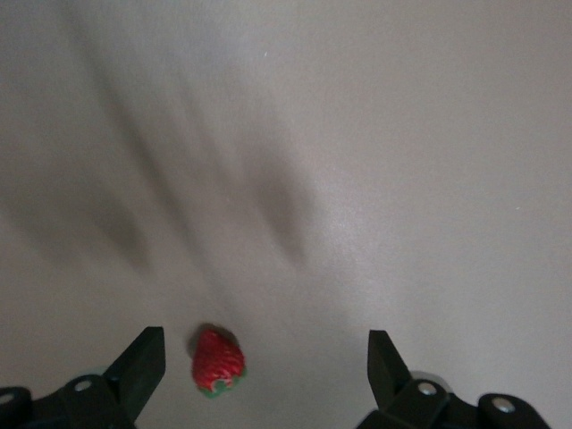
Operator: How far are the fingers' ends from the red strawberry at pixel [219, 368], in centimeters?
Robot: around 4.7 cm
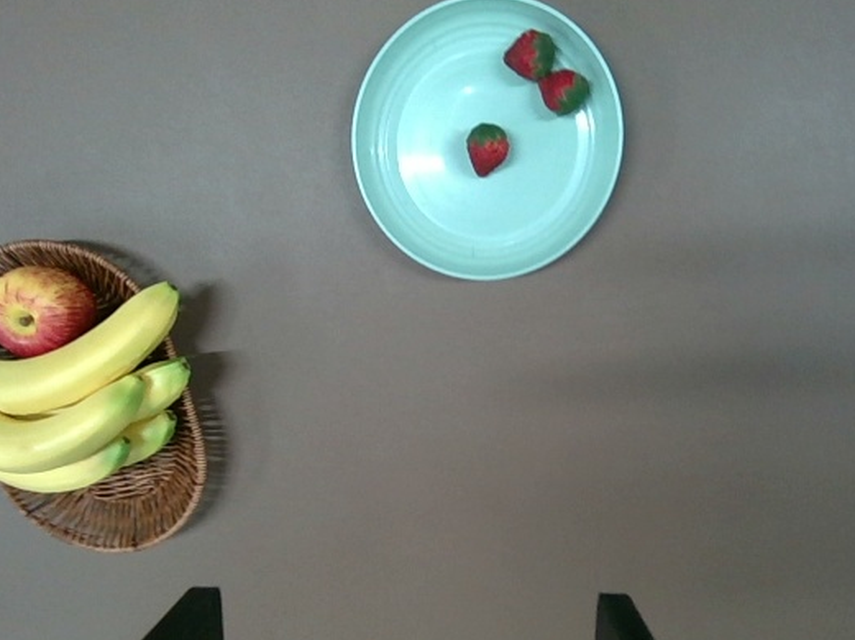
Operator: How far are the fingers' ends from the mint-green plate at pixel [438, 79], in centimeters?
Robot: around 42.7 cm
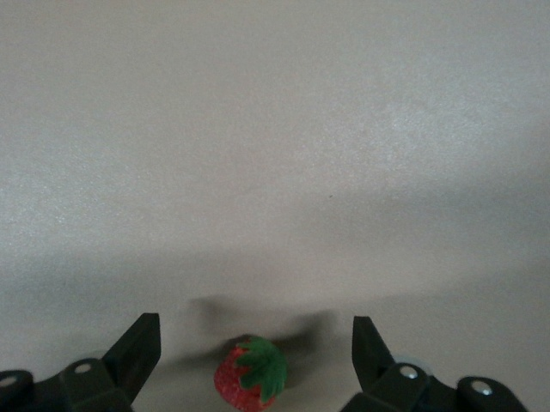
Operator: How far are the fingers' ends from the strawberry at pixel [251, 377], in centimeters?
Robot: around 2.3 cm
